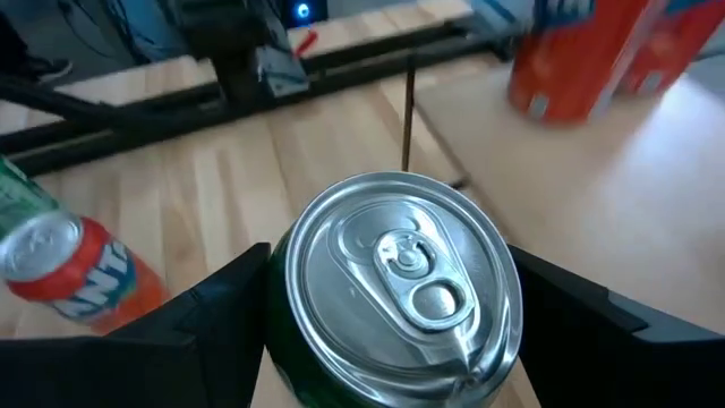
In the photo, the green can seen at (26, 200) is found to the left of the gripper.
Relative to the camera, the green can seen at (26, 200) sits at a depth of 13.1 inches.
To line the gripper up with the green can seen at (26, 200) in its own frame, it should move 12.4 inches left and 2.4 inches down.
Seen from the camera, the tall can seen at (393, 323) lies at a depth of 3.1 inches.
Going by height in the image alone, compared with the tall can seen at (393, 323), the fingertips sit higher.
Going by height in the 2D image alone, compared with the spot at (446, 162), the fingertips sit lower.
